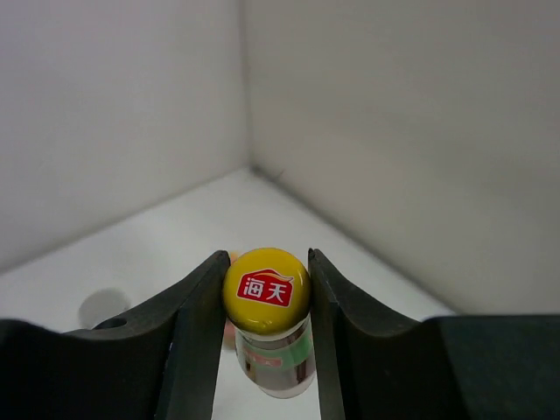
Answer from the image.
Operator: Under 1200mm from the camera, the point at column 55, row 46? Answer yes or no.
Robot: Yes.
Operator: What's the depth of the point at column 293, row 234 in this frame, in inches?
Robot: ~29.6in.
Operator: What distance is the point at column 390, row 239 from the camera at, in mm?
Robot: ~670mm.
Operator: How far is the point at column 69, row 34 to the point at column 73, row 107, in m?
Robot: ~0.117m.
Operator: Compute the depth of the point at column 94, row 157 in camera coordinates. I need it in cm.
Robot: ~66.7cm.
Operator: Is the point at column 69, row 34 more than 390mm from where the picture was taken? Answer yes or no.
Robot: Yes.
